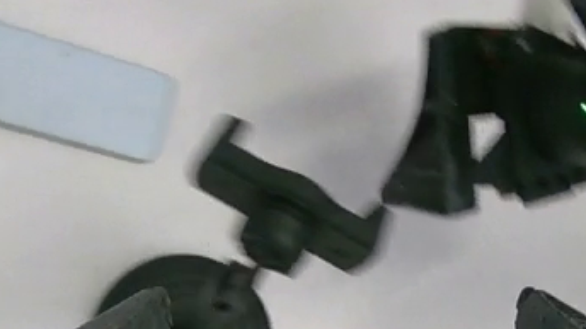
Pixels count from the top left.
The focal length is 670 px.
range to the phone - 443 mm
the phone left or right of hand - left
